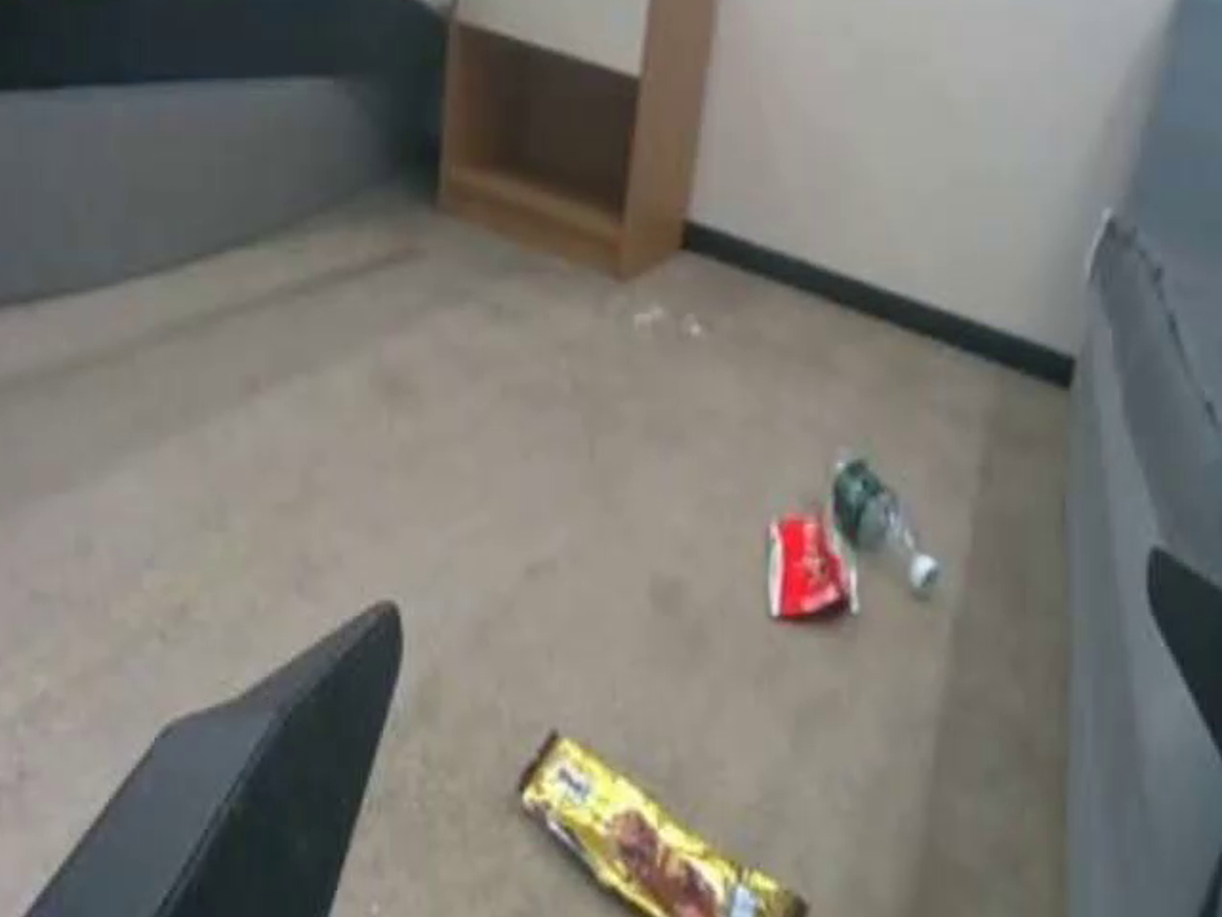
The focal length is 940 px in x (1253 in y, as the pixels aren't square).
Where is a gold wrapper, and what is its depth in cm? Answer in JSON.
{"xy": [725, 906], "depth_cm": 62.2}
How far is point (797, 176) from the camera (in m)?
1.902
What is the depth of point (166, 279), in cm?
127.2
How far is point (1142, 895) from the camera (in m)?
0.444
